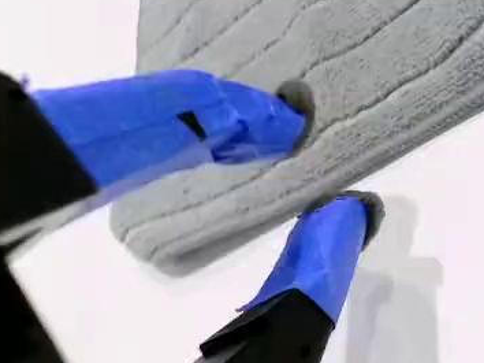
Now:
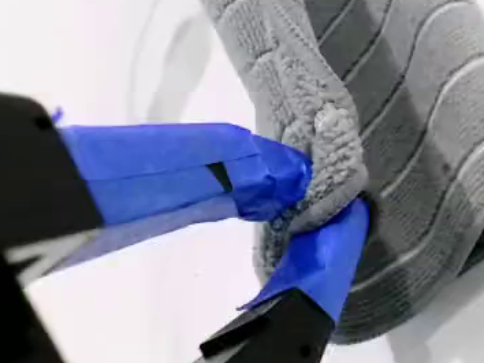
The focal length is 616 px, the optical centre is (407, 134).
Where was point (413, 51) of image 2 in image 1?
moved
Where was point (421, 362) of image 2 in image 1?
hidden
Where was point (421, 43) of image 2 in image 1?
moved
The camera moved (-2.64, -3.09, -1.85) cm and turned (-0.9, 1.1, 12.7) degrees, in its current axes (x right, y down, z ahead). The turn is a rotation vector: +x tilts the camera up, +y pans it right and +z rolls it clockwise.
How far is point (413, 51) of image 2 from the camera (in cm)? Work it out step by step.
In image 1: it moved, so can't triangulate
Estimated depth ≈ 15.9 cm
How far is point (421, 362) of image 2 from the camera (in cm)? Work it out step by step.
In image 1: hidden, so can't triangulate
Estimated depth ≈ 17.2 cm
